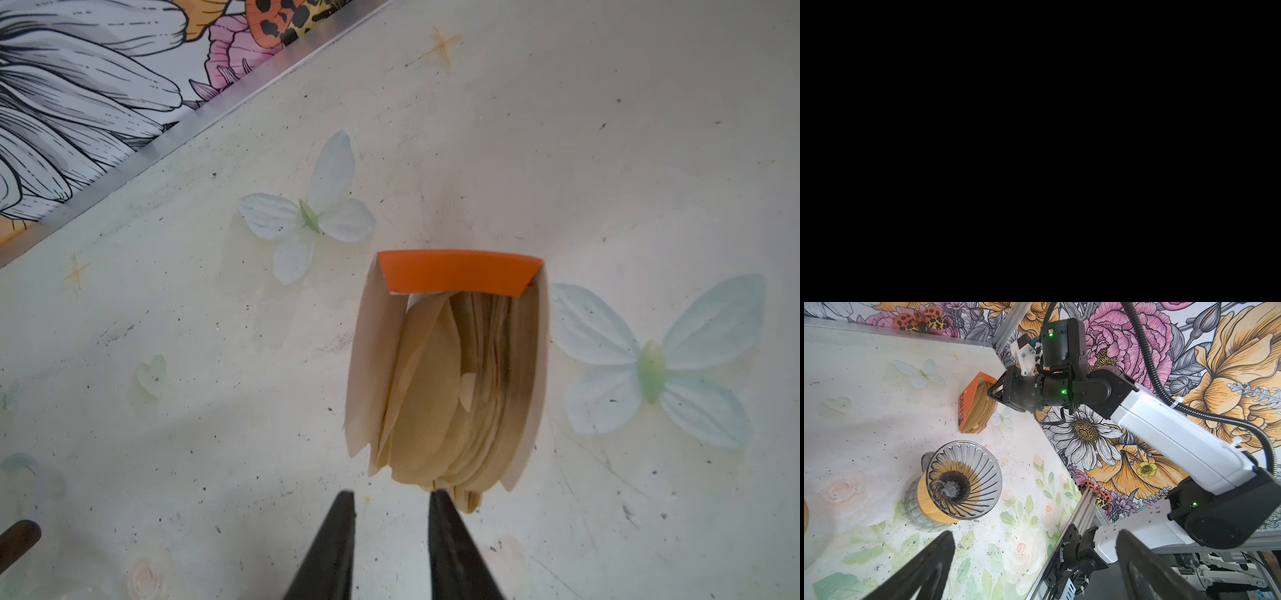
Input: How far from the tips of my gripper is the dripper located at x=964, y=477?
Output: Approximately 23.7 centimeters.
